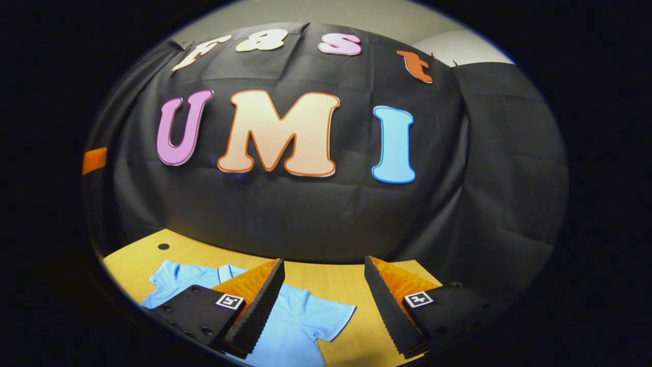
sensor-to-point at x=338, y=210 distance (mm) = 493
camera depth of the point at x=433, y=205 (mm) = 564
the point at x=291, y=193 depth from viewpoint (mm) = 465
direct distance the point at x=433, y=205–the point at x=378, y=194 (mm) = 286
